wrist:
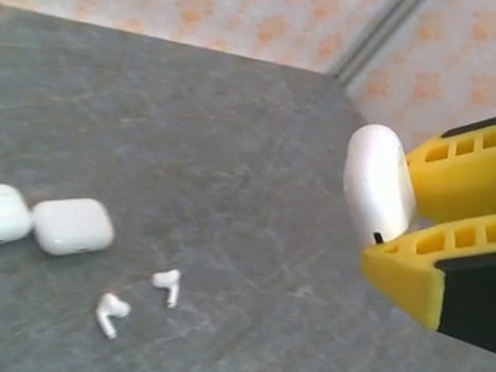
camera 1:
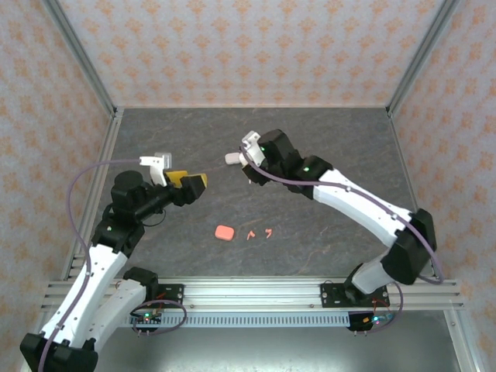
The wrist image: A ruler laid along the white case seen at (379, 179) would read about 4.6 cm.
